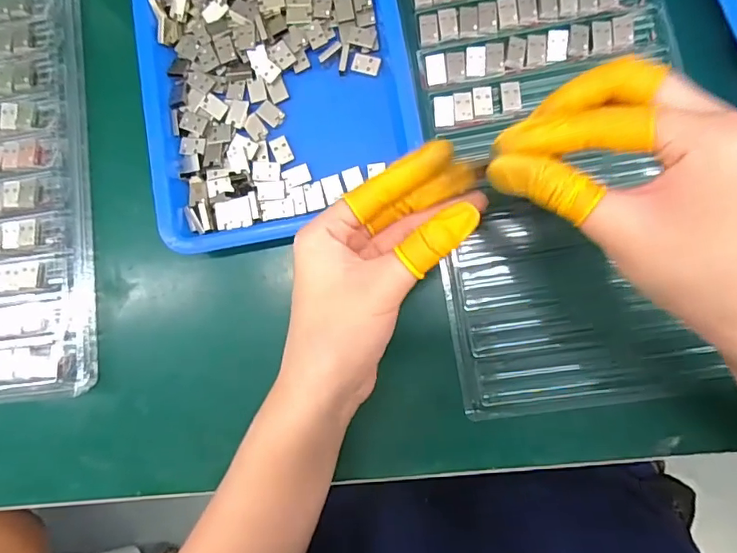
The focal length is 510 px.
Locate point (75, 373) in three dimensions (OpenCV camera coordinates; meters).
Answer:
(-0.189, 0.061, 0.322)

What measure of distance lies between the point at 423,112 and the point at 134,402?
0.890 ft

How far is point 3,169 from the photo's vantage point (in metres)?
0.33

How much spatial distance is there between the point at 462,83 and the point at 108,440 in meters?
0.33

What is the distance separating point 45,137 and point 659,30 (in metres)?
0.41

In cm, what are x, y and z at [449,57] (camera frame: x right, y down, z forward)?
(5.2, -14.2, 32.2)

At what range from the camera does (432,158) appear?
0.25 meters

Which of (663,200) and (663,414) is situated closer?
(663,200)

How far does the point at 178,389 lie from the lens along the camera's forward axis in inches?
13.38

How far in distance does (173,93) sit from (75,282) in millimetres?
142

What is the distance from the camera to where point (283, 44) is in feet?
1.07

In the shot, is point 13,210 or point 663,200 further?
point 13,210

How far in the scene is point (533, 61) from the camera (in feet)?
1.04

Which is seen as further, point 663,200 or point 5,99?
point 5,99

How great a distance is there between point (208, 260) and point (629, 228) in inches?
9.96

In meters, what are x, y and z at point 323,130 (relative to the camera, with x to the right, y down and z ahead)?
(-0.030, -0.097, 0.330)

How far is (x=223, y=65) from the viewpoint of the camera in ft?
1.09

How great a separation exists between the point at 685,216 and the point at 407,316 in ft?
0.58

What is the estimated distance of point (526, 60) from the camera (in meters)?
0.32

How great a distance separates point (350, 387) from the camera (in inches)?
9.50

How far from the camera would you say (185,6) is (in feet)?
1.09
